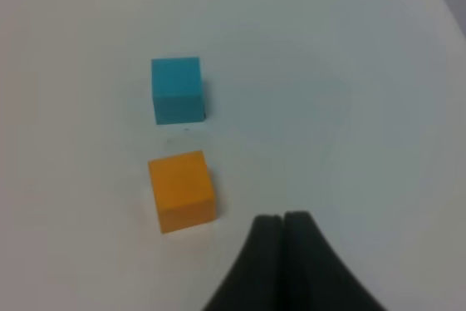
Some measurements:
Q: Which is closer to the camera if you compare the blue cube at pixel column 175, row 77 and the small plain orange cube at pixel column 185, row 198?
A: small plain orange cube
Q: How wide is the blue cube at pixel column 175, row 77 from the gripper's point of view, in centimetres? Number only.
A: 4.0
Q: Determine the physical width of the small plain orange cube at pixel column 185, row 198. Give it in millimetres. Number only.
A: 40
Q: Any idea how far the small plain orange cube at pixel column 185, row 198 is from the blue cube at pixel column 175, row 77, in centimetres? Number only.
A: 11.3
